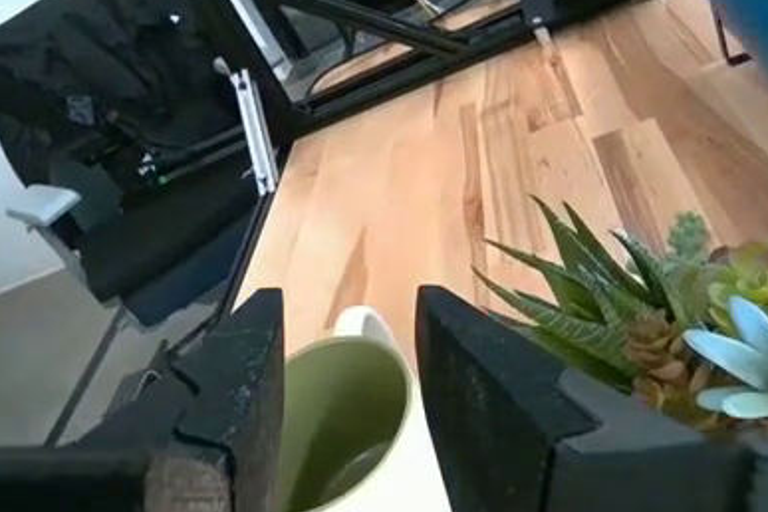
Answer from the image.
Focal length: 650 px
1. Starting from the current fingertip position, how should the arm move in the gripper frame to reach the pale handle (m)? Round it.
0.02 meters right, 0.12 meters down and 0.19 meters forward
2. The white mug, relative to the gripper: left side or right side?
right
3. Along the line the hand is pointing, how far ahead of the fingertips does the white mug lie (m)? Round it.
around 0.09 meters
